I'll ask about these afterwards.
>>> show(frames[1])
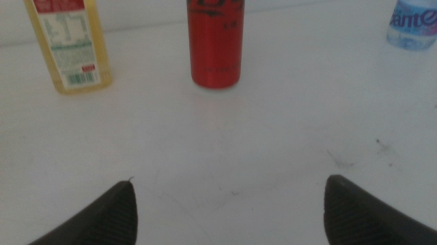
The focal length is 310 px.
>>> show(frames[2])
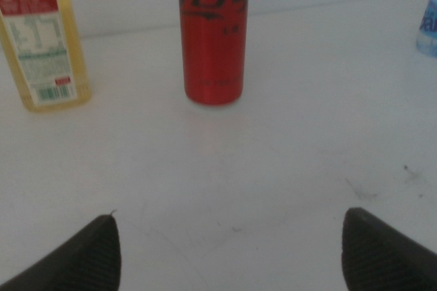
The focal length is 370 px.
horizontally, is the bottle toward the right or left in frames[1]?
left
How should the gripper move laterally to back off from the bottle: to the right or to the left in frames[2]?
right
